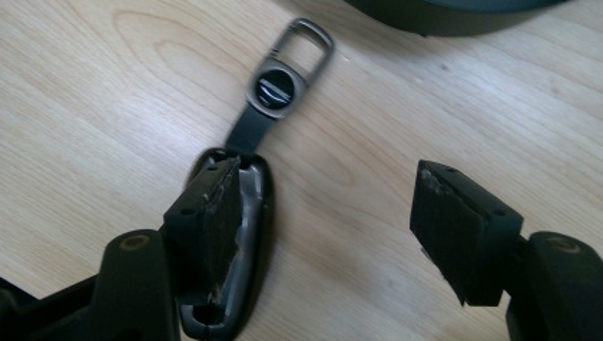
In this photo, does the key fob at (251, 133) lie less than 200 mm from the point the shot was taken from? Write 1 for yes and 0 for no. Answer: 1
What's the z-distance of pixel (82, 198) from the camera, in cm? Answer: Close to 14.5 cm.
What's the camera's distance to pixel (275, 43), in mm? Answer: 130 mm or so.
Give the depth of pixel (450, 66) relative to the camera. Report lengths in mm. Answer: Somewhere near 129 mm.
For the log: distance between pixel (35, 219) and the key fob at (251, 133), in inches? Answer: Approximately 4.6 in.
